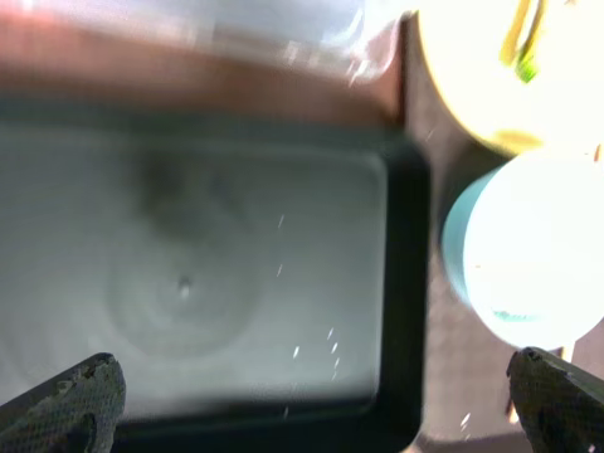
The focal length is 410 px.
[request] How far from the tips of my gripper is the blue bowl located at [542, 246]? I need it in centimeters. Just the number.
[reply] 24.2
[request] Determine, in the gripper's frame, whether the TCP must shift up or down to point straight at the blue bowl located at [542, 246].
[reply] down
